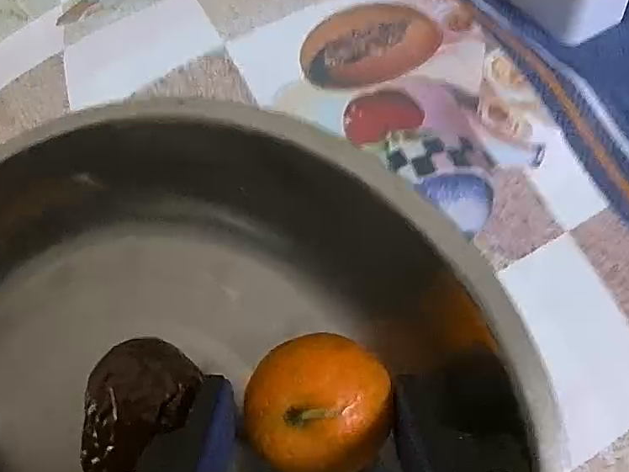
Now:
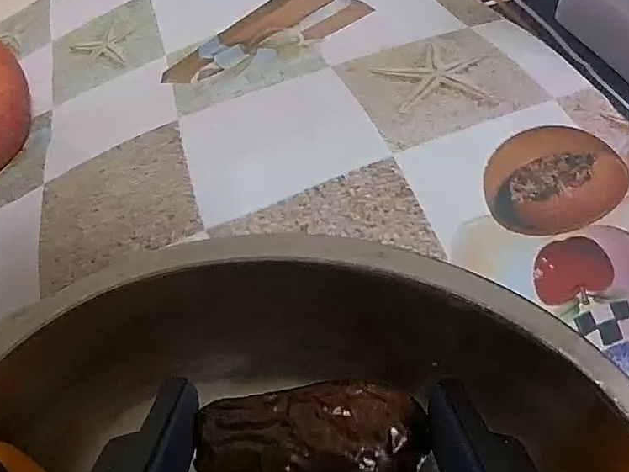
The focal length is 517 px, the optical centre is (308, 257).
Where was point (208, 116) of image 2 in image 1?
[86, 42]
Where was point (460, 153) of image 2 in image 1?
[282, 35]
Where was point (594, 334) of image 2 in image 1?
[405, 168]
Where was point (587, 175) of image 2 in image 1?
[399, 37]
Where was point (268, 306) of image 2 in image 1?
[106, 164]
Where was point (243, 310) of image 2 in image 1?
[88, 170]
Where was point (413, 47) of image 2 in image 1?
out of view
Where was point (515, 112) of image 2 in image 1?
out of view
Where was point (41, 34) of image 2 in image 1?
out of view
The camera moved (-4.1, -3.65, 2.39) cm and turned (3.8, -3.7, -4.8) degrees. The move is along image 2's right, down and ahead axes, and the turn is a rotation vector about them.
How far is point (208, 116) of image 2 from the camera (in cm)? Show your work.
Same point in image 1: (86, 42)
Lens distortion: too large to triangulate
Estimated depth ~ 19.4 cm
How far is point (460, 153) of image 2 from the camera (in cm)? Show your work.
Same point in image 1: (282, 35)
Lens distortion: too large to triangulate
Estimated depth ~ 16.0 cm
